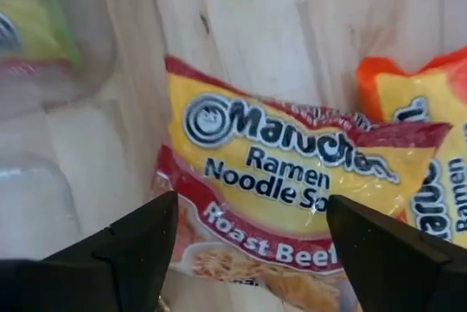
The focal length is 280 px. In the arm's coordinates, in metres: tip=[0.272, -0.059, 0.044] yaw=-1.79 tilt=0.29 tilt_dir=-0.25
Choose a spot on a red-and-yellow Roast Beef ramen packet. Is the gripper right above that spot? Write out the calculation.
Red-and-yellow Roast Beef ramen packet: at (280, 199)
Where the gripper would land: (253, 200)
Error right in the image ≈ 0.010 m
Error up in the image ≈ 0.000 m
Image right, in the arm's axes = (cos(yaw), sin(yaw)) = (cos(-1.79), sin(-1.79)) = (-0.217, -0.976)
Image up, in the arm's axes = (-sin(yaw), cos(yaw)) = (0.976, -0.217)
Move = error right × image right + error up × image up = 0.010 × (-0.217, -0.976) + 0.000 × (0.976, -0.217) = (-0.002, -0.010) m
Goal = tip + move = (0.272, -0.059) + (-0.002, -0.010) = (0.270, -0.069) m
Distance to move = √((-0.002)² + (-0.010)²) = 0.010 m
Lined up (within 0.02 m)? 0.010 < 0.02, so yes
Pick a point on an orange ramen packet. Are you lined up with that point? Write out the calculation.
Orange ramen packet: at (444, 165)
Where the gripper would land: (253, 200)
Error right in the image ≈ 0.095 m
Error up in the image ≈ 0.013 m
Image right, in the arm's axes = (cos(yaw), sin(yaw)) = (cos(-1.79), sin(-1.79)) = (-0.217, -0.976)
Image up, in the arm's axes = (-sin(yaw), cos(yaw)) = (0.976, -0.217)
Move = error right × image right + error up × image up = 0.095 × (-0.217, -0.976) + 0.013 × (0.976, -0.217) = (-0.008, -0.096) m
Goal = tip + move = (0.272, -0.059) + (-0.008, -0.096) = (0.264, -0.155) m
Distance to move = √((-0.008)² + (-0.096)²) = 0.096 m
Lined up (within 0.02 m)? 0.096 ≥ 0.02, so no
